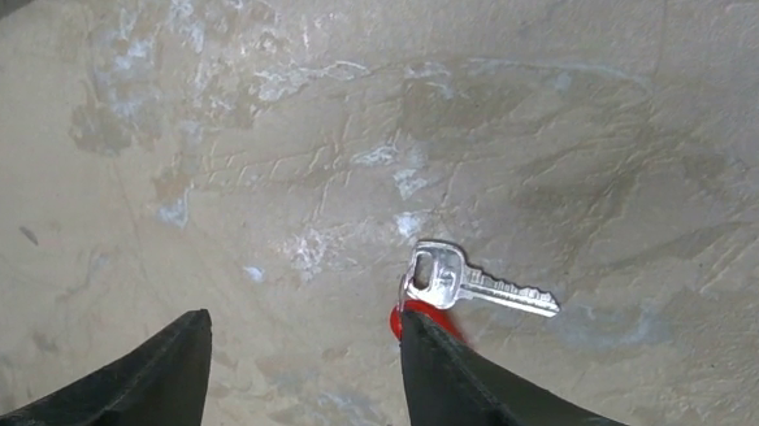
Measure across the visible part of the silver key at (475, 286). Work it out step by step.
Physical size: about 5.2 cm
Edges: (410, 262), (552, 316)
Apparent size = sqrt((552 - 410)^2 + (316 - 262)^2) = 152 px
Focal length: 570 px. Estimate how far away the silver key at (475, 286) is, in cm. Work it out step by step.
Depth = focal length * physical size / apparent size = 570 * 5.2 / 152 = 19.5 cm
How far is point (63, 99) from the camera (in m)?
0.260
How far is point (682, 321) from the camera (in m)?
0.174
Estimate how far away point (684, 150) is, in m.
0.156
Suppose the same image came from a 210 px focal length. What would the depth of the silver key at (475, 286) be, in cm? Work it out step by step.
Depth = focal length * physical size / apparent size = 210 * 5.2 / 152 = 7.2 cm
